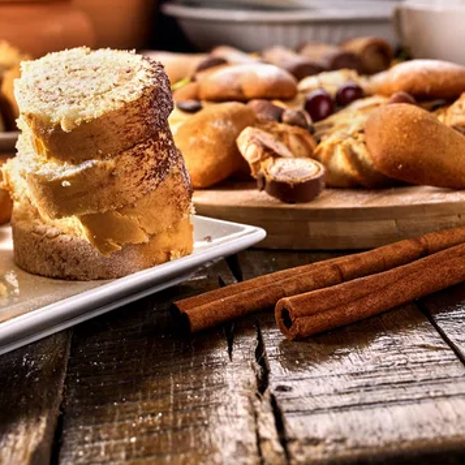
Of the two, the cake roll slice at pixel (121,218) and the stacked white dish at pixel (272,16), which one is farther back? the stacked white dish
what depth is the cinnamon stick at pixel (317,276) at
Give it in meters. 0.671 m
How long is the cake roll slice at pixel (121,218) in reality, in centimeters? 7.9 cm
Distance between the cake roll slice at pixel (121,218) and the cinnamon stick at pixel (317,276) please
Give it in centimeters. 9.1 cm
